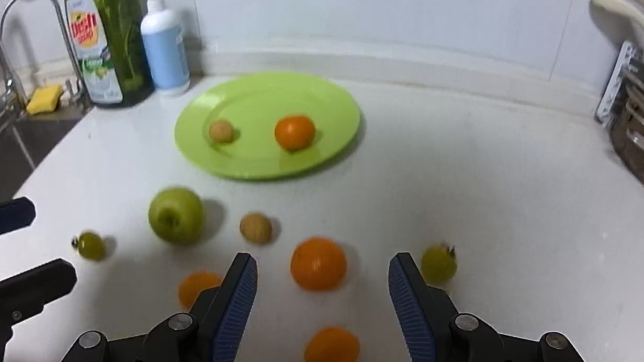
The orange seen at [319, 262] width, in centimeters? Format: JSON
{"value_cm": 3.9}
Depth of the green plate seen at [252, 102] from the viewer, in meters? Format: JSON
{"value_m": 0.421}
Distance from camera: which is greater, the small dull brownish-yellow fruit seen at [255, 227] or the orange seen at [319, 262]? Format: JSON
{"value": "small dull brownish-yellow fruit"}
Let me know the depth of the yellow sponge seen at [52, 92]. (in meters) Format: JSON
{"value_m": 0.486}
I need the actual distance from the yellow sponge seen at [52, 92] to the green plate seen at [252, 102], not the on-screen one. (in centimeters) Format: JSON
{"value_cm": 48.4}
